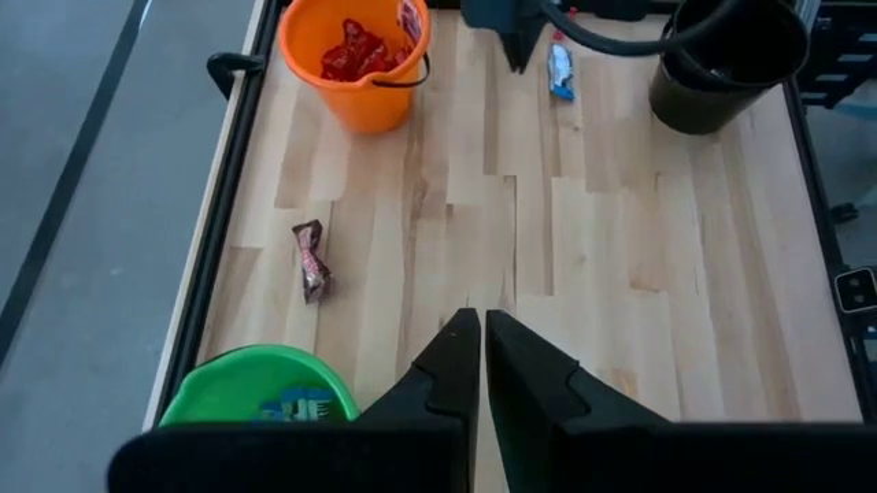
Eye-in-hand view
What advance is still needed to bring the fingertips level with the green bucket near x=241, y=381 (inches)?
Approximately 9.3 in.
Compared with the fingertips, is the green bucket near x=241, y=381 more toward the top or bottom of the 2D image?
Bottom.
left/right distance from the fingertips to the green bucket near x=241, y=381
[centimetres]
Left: 19.2 cm.
